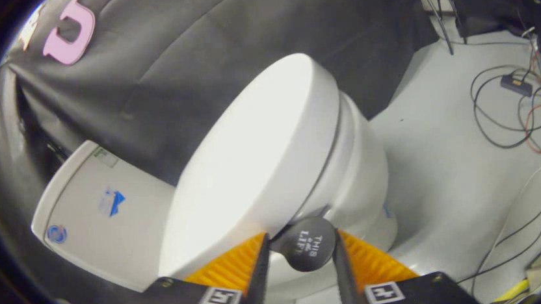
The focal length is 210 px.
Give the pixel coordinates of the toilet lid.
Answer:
(252, 165)

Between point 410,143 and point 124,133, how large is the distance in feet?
3.353

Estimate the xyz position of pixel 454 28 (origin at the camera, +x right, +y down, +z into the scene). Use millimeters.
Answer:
(923, -770, 597)

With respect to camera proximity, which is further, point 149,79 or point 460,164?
point 149,79

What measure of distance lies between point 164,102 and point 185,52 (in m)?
0.207

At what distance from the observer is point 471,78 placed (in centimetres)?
45.7

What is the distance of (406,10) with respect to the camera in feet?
1.688

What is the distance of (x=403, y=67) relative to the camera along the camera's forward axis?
0.668 m

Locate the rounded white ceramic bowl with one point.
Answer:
(360,173)

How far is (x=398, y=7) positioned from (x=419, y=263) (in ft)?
3.042

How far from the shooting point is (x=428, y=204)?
38.4 centimetres

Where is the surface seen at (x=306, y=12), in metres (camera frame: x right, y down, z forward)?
(0.088, -0.475, 0.496)

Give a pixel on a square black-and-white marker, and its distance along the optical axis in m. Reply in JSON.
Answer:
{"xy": [220, 297], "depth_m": 0.061}

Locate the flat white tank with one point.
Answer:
(99, 212)

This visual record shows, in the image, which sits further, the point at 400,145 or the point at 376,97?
the point at 376,97

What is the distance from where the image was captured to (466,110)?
433 mm

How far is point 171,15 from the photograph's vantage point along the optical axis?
46.7cm

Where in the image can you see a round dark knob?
[309, 244]

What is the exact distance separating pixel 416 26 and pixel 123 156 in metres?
1.439

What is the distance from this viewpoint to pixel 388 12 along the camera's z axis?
1.629 ft

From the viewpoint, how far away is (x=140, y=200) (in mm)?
426

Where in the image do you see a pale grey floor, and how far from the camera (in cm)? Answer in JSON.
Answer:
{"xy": [450, 173], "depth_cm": 38.4}

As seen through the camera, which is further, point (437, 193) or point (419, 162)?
point (419, 162)
